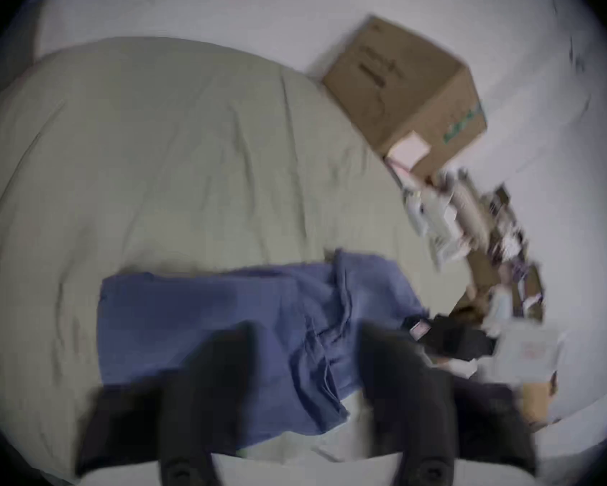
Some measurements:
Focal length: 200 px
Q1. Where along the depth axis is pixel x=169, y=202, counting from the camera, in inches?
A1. 8.0 in

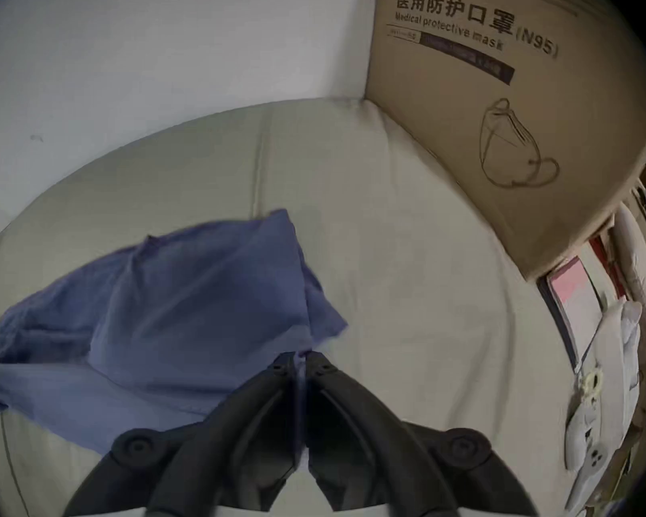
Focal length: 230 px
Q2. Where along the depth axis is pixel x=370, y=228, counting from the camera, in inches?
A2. 10.1 in

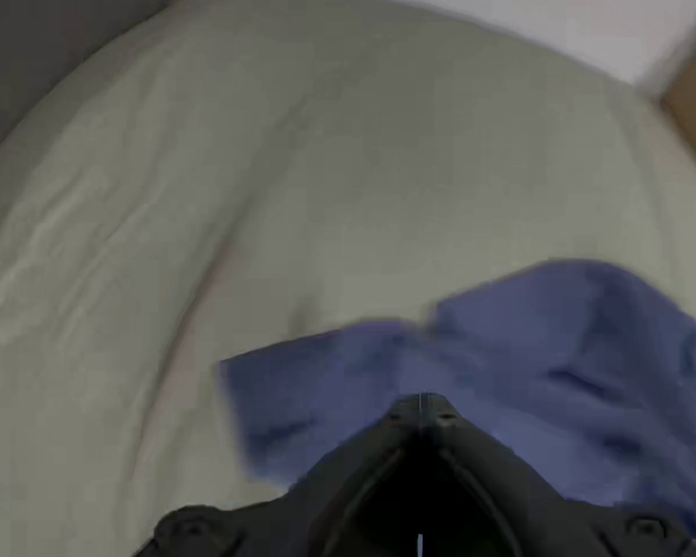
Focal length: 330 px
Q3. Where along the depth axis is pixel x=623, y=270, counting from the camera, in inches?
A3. 10.1 in

